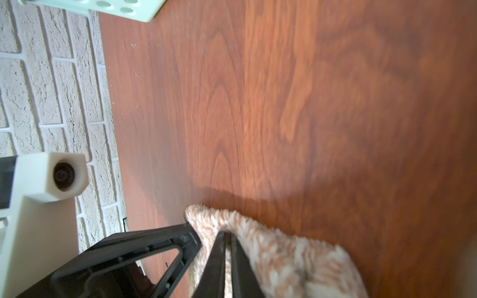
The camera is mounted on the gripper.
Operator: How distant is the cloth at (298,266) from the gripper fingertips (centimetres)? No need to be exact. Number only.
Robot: 4
